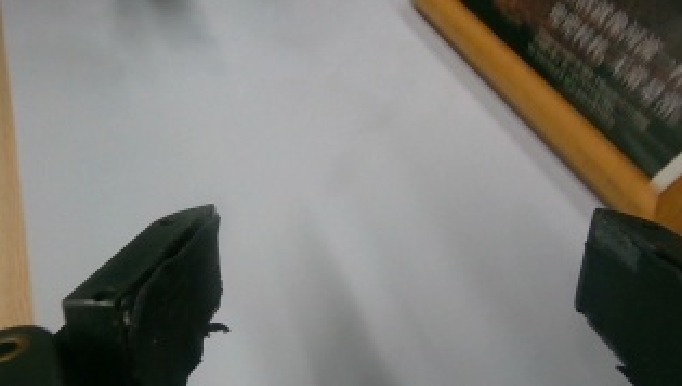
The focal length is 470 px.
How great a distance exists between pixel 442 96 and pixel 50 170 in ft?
0.57

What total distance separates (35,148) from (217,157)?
3.39 inches

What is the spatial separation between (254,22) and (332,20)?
0.04m

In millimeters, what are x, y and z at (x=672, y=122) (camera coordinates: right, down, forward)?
(105, -22, 147)

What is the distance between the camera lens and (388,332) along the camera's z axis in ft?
0.50

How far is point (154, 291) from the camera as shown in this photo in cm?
7.0

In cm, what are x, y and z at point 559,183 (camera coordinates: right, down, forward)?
(8.4, -0.4, 17.8)

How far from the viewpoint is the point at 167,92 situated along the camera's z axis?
0.745 feet

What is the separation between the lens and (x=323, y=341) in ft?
0.50

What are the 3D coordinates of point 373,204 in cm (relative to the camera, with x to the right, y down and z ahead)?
(1.3, 0.5, 18.1)

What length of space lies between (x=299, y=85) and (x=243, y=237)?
0.266 feet

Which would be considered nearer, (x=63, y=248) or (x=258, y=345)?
(x=258, y=345)

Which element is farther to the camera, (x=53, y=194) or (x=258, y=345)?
(x=53, y=194)

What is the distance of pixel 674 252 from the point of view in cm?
7.4

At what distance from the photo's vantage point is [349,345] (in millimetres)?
151

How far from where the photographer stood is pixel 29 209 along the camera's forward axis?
0.20 metres

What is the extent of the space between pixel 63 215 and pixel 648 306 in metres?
0.20

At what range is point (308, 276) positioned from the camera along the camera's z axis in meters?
0.17

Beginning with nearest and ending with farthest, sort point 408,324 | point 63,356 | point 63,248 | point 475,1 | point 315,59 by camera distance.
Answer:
point 63,356 < point 408,324 < point 63,248 < point 475,1 < point 315,59

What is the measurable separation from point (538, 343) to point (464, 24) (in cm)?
13.6

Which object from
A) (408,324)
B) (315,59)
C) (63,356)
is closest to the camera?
(63,356)

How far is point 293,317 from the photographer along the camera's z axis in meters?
0.16

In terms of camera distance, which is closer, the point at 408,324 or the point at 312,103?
the point at 408,324
